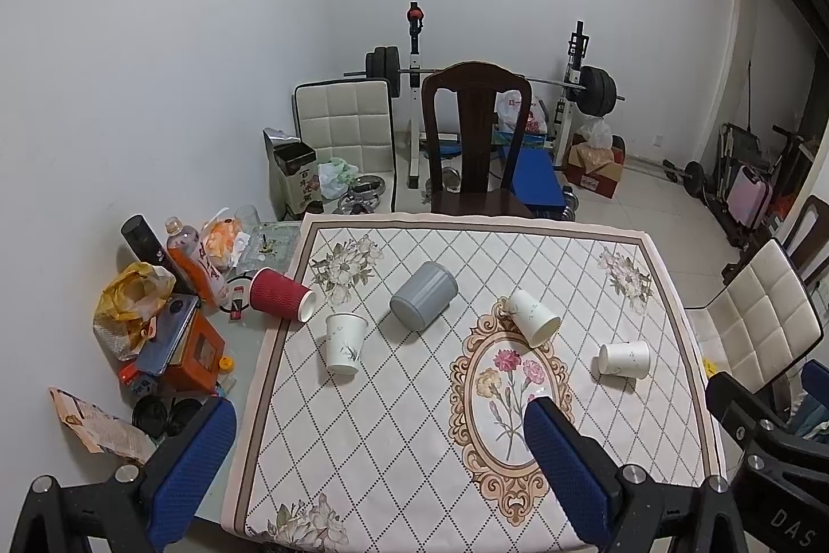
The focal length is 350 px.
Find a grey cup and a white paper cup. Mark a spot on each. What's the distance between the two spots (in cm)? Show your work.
Grey cup: pixel (424, 295), depth ≈ 58.7 cm
White paper cup: pixel (343, 342), depth ≈ 56.2 cm
Difference in the image plane ≈ 15.3 cm
Depth difference = 58.7 - 56.2 = 2.5 cm
Straight-line distance = √(difference in the image plane² + depth difference²) = √(15.3² + 2.5²) = 15.5 cm
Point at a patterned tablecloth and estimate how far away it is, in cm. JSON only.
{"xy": [387, 451], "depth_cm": 50.2}
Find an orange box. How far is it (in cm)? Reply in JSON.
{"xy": [197, 357], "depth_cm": 54.4}
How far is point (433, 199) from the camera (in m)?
1.41
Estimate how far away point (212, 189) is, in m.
0.84
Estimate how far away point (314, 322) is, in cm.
65.9
